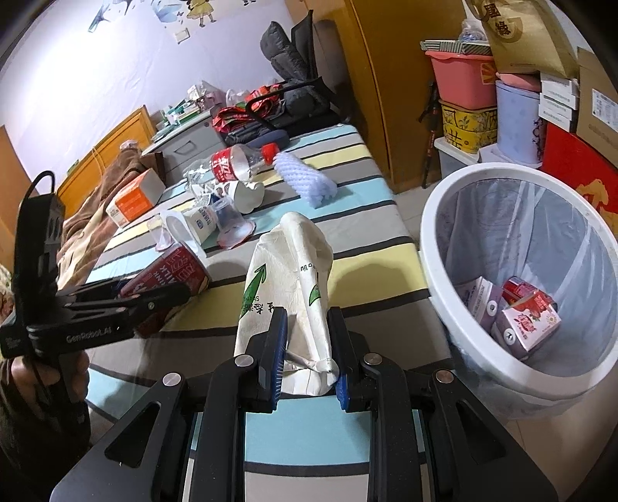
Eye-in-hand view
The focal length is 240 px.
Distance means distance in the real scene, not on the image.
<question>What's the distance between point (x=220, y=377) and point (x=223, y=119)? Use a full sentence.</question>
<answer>The direct distance between point (x=220, y=377) and point (x=223, y=119) works out to 91.4 cm.</answer>
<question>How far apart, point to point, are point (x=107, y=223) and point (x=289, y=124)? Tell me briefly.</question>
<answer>The Euclidean distance from point (x=107, y=223) to point (x=289, y=124) measures 80.5 cm.</answer>
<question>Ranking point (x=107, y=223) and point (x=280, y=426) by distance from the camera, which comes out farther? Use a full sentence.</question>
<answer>Between point (x=280, y=426) and point (x=107, y=223), the one that lies farther from the camera is point (x=107, y=223).</answer>
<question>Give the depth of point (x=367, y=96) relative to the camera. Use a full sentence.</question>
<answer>Seen from the camera, point (x=367, y=96) lies at a depth of 72.2 cm.</answer>
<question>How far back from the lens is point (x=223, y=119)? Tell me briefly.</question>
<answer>Point (x=223, y=119) appears at a camera distance of 74.5 cm.</answer>
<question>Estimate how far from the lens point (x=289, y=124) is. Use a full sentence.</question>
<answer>In this image, the depth of point (x=289, y=124) is roughly 79.9 cm.</answer>
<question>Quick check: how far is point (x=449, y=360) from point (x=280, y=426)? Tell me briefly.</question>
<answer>The Euclidean distance from point (x=449, y=360) to point (x=280, y=426) measures 10.7 cm.</answer>
